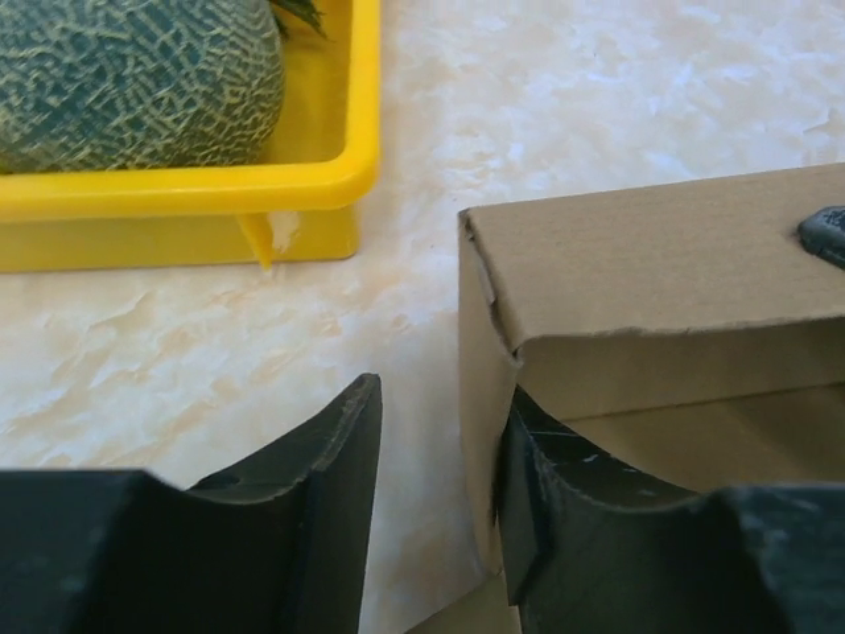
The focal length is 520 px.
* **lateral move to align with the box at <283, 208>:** Left 50 millimetres.
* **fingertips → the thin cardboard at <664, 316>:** 69 millimetres.
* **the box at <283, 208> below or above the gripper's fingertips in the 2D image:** Above.
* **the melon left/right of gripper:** Left.
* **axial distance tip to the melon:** 71 millimetres.
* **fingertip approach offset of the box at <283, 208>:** 57 millimetres.
